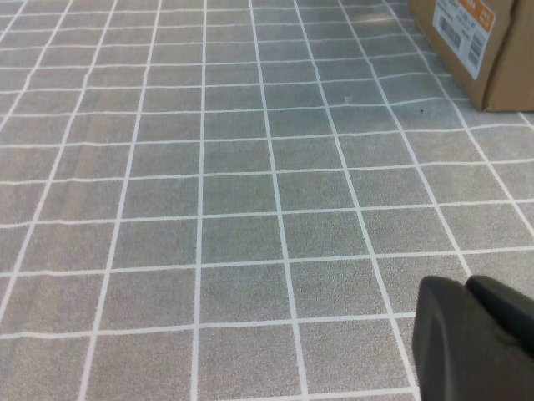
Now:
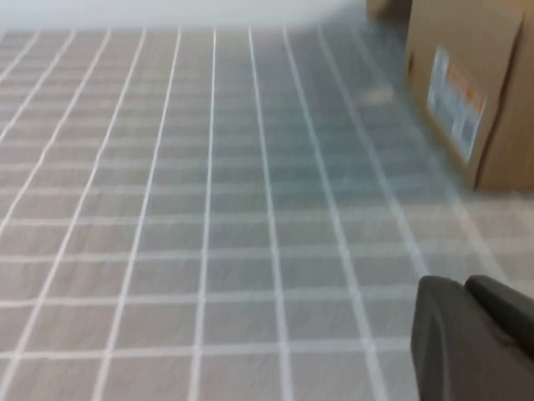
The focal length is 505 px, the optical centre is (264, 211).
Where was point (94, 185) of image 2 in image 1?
[83, 107]
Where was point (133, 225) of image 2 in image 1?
[126, 146]
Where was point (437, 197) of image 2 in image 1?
[441, 118]
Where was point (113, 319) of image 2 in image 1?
[107, 241]
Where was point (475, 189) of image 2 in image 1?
[482, 111]
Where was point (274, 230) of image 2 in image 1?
[272, 154]
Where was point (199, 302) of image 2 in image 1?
[196, 224]
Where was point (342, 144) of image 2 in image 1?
[343, 65]
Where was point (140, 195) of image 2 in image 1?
[131, 117]
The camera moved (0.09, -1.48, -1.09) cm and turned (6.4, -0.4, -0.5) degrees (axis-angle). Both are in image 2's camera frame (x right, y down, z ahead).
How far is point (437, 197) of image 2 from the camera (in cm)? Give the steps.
In image 1: (441, 118)
Lens distortion: small
Without the rotation = (441, 118) rotated by (-6.4, 0.4, 0.5) degrees = (443, 177)
Disparity in y = 177 - 197 = -20 px
Pixels from centre = 177 - 211 = -34 px
Depth = (focal length * move down - pixels from centre * move ahead) / disparity = (505 * (-1.48) - (-34) * (-1.09)) / (-20) = (-747.4 - 37.06) / (-20) = -784.46 / (-20) = 39.2 cm
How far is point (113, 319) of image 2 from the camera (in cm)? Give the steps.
In image 1: (107, 241)
Lens distortion: small
Without the rotation = (107, 241) rotated by (-6.4, 0.4, 0.5) degrees = (108, 297)
Disparity in y = 297 - 319 = -22 px
Pixels from centre = 297 - 211 = 86 px
Depth = (focal length * move down - pixels from centre * move ahead) / disparity = (505 * (-1.48) - 86 * (-1.09)) / (-22) = (-747.4 - (-93.74)) / (-22) = -653.66 / (-22) = 29.7 cm
